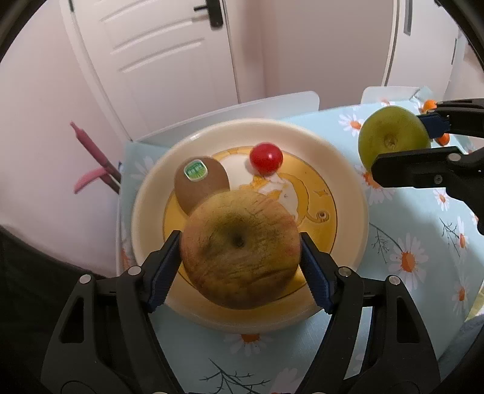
true width of the larger red fruit:
3.1 cm
farther item, the green apple vs the green sticker:
the green sticker
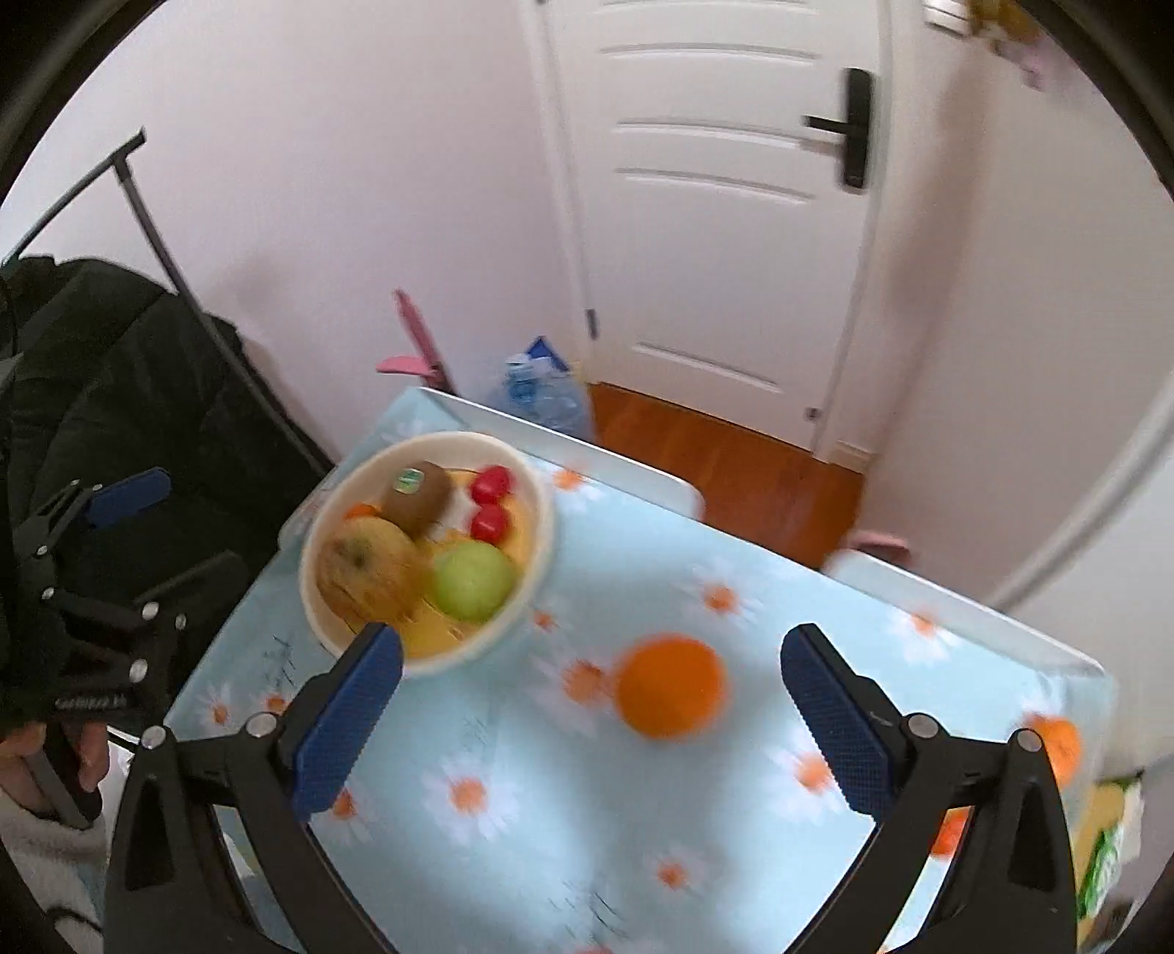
true width of the green apple:
4.8 cm
farther item, the green sticker vs the green apple:
the green sticker
